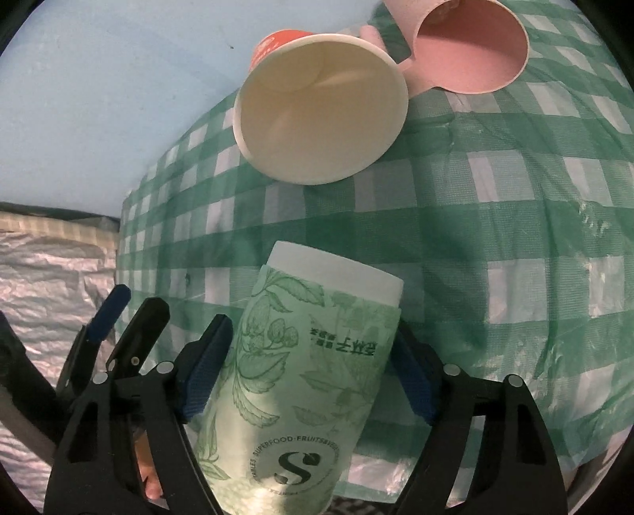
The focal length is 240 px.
Determine whether point x=456, y=248 or the green leaf-print paper cup at pixel x=301, y=380 is closer to the camera.
=> The green leaf-print paper cup at pixel x=301, y=380.
In this picture, how far from the camera is the green-and-white checked tabletop at pixel x=495, y=222?
=> Approx. 90 mm.
Can you tell how far point x=146, y=101 is from the camera?
=> Approx. 209 mm.
